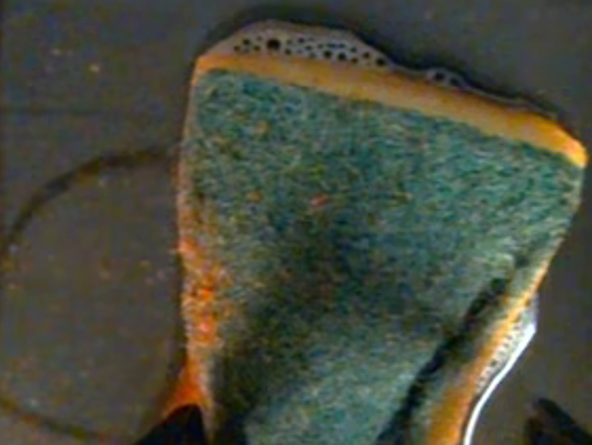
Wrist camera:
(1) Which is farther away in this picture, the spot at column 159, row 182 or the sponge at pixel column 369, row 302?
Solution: the spot at column 159, row 182
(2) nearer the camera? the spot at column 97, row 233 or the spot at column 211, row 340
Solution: the spot at column 211, row 340
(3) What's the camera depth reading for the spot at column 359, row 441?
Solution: around 9.2 cm
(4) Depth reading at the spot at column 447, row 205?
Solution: around 8.7 cm
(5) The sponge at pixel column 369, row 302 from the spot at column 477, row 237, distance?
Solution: around 1.6 cm
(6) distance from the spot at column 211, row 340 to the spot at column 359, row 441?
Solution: around 2.4 cm
